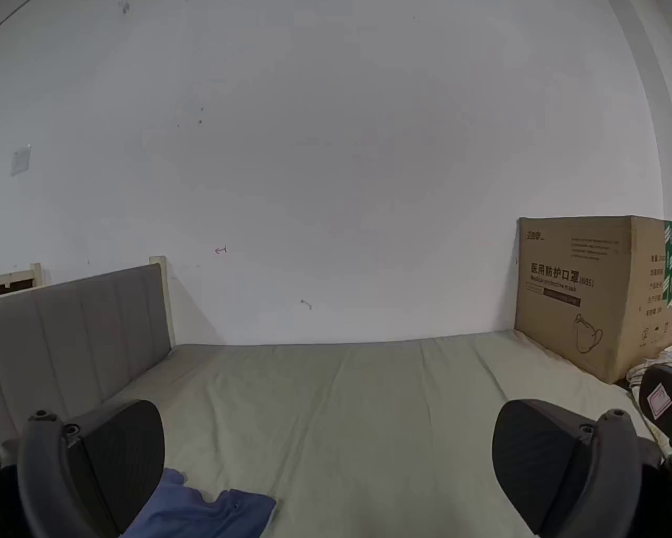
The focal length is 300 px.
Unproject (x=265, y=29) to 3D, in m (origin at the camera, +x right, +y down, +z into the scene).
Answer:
(-0.301, -1.053, 1.004)

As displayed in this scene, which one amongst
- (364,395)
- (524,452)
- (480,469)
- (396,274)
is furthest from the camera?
(396,274)

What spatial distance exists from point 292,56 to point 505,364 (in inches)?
55.83

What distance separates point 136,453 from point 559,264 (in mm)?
1204

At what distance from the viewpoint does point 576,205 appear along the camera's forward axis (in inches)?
43.54

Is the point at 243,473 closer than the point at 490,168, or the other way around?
the point at 243,473

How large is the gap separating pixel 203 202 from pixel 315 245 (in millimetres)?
478

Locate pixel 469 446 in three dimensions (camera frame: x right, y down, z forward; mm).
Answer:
(274, 364, 504)

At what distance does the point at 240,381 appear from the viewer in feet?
2.735

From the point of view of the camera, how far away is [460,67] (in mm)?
1042

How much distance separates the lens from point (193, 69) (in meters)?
1.013

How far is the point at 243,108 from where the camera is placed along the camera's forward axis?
41.20 inches

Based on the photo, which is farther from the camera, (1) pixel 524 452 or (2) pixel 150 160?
(2) pixel 150 160

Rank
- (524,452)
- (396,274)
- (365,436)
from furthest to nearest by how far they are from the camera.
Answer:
(396,274) > (365,436) > (524,452)

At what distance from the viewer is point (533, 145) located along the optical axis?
108.5cm

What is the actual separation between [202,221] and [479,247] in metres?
1.128

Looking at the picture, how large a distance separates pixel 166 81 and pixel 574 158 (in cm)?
194.9

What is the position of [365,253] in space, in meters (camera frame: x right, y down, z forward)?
(0.112, -0.058, 1.130)

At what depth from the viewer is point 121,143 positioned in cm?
103.2

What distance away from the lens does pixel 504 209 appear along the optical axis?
1127mm

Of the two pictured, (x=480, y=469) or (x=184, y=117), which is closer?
(x=480, y=469)

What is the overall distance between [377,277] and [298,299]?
0.317 meters

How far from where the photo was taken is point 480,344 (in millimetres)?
1042
